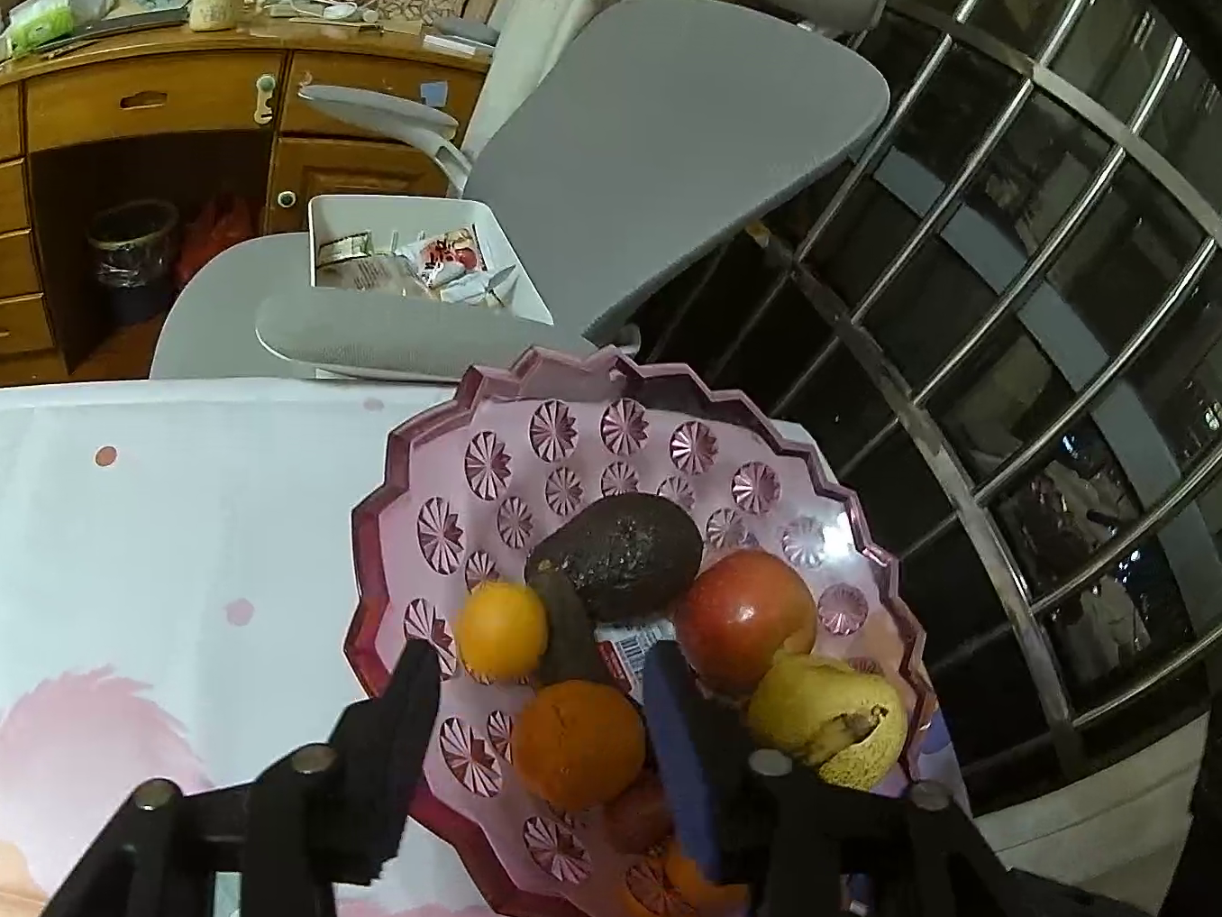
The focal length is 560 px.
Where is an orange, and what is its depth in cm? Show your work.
Position in the image: (499, 627)
Edges: (501, 582), (501, 679)
Size in pixels = 679 - 582 = 97 px
True size ≈ 3.4 cm
Distance from the camera = focal length · true size / size in pixels = 560 · 3.4 / 97 = 19.6 cm
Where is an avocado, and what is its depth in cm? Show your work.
Position in the image: (629, 553)
Edges: (581, 512), (655, 612)
Size in pixels = √((655 - 581)² + (612 - 512)²) = 124 px
True size ≈ 5.4 cm
Distance from the camera = focal length · true size / size in pixels = 560 · 5.4 / 124 = 24.4 cm
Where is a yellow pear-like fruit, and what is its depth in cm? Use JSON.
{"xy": [840, 720], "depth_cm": 16.2}
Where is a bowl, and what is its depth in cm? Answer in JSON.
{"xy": [499, 463], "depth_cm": 24.2}
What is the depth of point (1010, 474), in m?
0.356
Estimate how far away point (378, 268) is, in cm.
59.3
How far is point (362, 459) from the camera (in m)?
0.270
